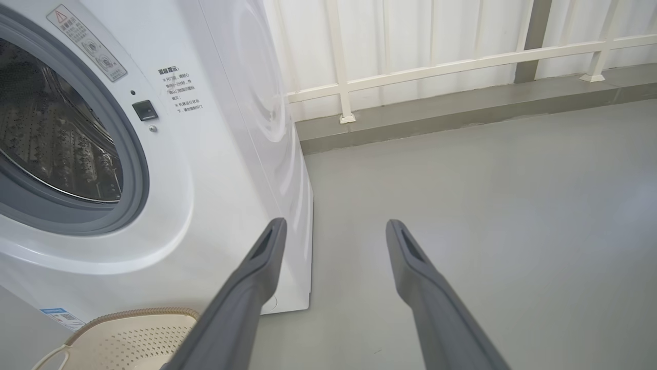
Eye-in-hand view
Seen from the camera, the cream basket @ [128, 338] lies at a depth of 19in.
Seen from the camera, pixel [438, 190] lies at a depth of 30in.
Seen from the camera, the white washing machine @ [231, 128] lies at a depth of 12in.
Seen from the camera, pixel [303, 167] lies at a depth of 28in.
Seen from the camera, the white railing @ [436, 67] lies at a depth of 40in.
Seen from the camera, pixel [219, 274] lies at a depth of 17in.
